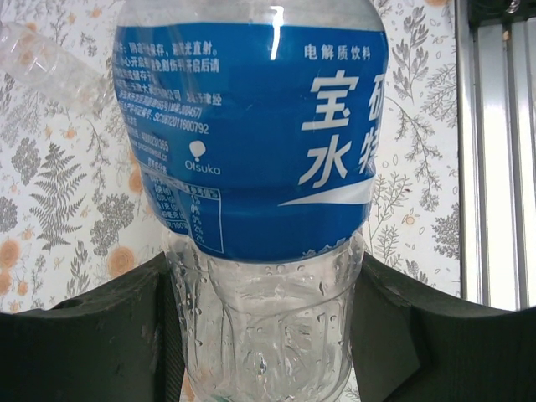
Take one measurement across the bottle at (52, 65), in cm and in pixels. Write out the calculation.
Real span ≈ 7.4 cm
Edge pixels: (39, 91), (62, 49)
Span in the image = √((62 - 39)² + (91 - 49)²) = 48 px
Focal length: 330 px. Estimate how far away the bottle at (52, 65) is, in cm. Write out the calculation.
Depth = focal length × real span / span in the image = 330 × 7.4 / 48 = 50.9 cm
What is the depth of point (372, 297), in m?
0.09
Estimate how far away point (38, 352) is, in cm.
5.2
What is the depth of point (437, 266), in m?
0.31
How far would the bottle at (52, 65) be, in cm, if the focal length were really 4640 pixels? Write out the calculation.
Depth = focal length × real span / span in the image = 4640 × 7.4 / 48 = 715.3 cm
